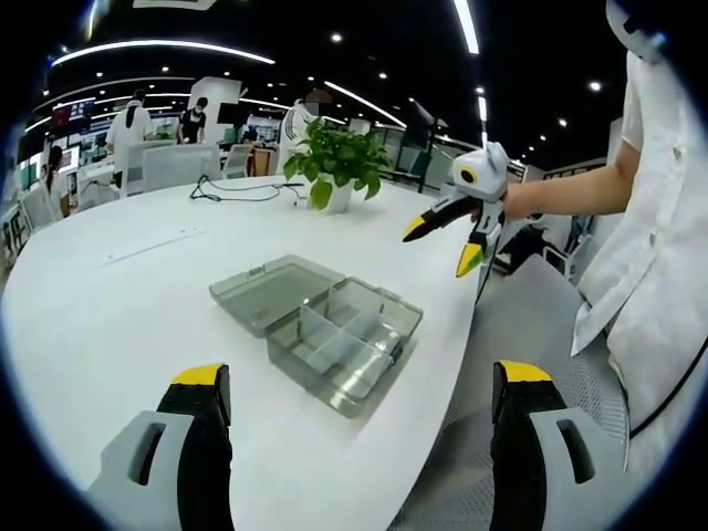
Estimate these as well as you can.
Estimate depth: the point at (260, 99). 13.7 feet
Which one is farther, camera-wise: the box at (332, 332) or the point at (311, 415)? the box at (332, 332)
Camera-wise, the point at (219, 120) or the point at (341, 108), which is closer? the point at (219, 120)
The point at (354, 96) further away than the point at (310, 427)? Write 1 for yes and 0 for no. 1
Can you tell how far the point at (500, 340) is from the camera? 0.9 feet
